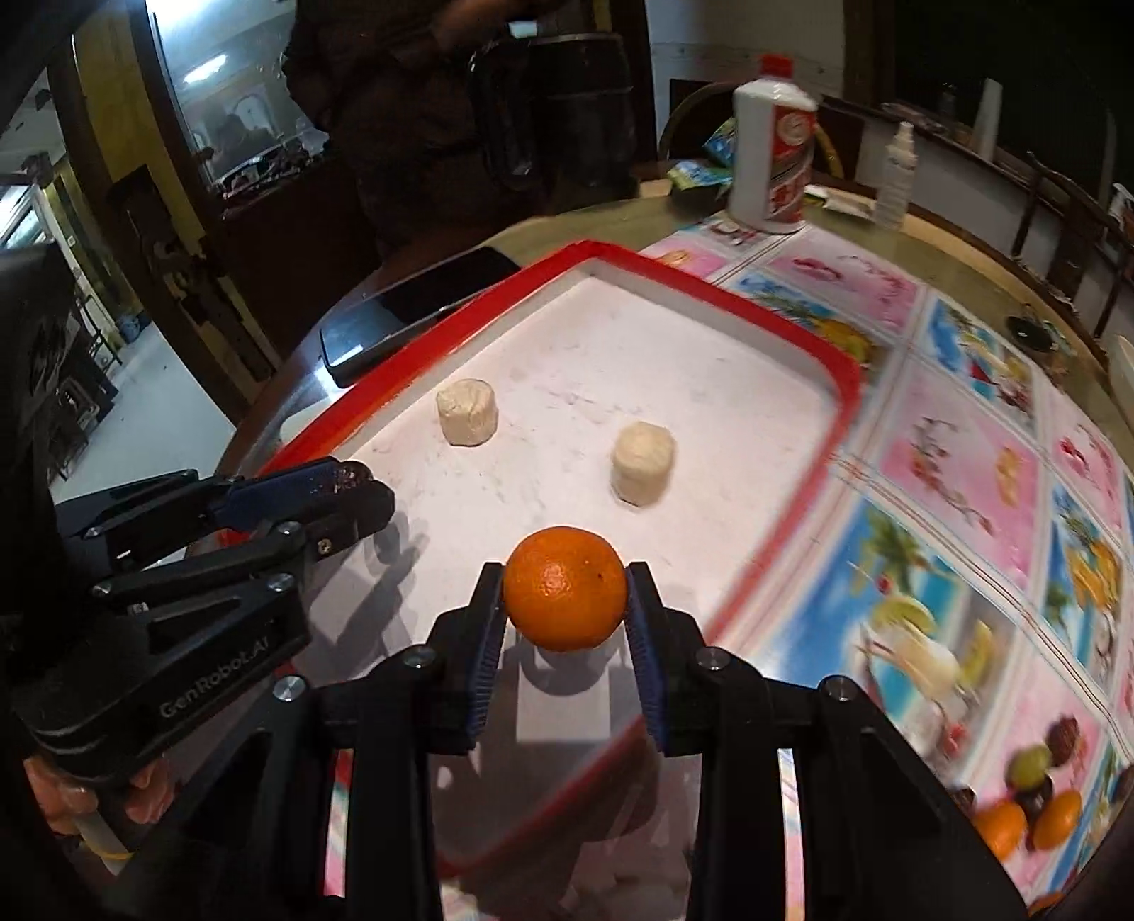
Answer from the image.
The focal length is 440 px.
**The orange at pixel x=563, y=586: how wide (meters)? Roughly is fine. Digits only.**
0.03

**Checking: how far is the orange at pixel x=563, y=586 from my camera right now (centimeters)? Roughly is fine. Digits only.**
10

